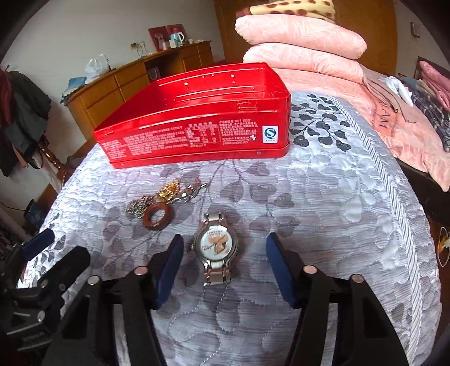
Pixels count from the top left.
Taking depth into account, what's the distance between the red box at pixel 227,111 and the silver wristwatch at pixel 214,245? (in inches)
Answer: 4.5 inches
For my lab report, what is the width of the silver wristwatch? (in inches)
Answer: 1.2 inches
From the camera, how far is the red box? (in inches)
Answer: 5.7 inches
